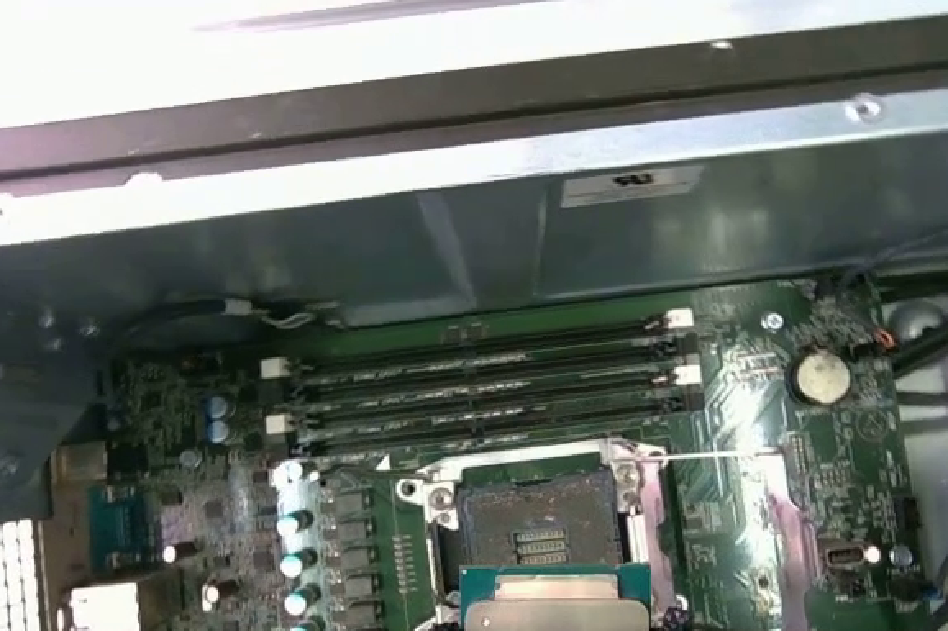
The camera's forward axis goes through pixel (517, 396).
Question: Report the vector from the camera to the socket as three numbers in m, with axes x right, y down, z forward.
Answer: [0.005, 0.050, 0.245]

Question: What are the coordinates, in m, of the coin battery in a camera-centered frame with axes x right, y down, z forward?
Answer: [0.114, -0.007, 0.245]

